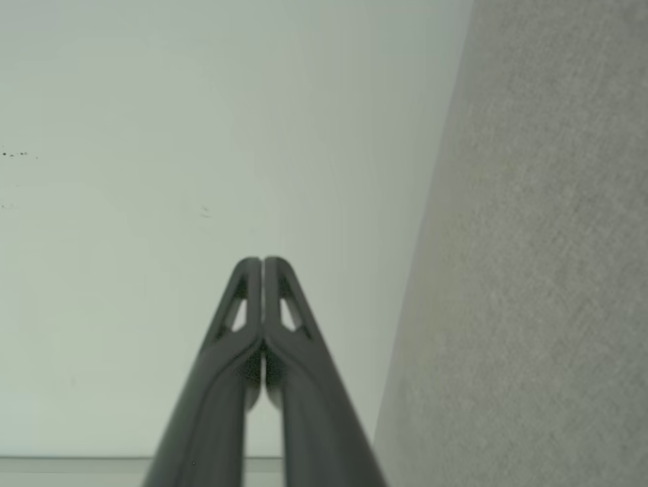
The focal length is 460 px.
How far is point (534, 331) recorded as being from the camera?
0.246 meters

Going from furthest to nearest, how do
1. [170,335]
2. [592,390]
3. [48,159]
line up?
[170,335] → [48,159] → [592,390]

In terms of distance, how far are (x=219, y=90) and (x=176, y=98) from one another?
5.5 centimetres

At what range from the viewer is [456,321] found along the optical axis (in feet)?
1.119

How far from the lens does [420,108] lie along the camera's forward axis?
579 mm

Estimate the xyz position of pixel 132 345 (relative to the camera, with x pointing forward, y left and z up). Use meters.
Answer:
(0.723, 0.315, -0.168)

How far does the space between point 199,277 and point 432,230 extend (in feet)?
1.352

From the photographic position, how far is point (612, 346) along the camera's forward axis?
19.5 centimetres

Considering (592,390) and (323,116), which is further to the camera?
(323,116)

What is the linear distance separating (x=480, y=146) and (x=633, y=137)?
127 mm

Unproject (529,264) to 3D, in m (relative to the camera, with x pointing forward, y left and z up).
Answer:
(0.250, -0.104, -0.010)

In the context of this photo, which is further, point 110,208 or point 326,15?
point 110,208

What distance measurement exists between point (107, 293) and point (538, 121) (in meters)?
0.647

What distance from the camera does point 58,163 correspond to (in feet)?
1.891

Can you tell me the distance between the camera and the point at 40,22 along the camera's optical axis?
0.485 metres

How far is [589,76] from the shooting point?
20.6 centimetres

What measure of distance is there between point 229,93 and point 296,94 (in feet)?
0.269

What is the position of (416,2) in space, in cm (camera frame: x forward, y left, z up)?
(51.3, -9.8, 26.0)

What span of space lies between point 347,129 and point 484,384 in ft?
1.232

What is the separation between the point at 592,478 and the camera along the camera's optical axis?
20.6cm

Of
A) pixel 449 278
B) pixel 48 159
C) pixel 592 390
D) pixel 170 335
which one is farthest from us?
pixel 170 335

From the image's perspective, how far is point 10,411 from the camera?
2.488 ft
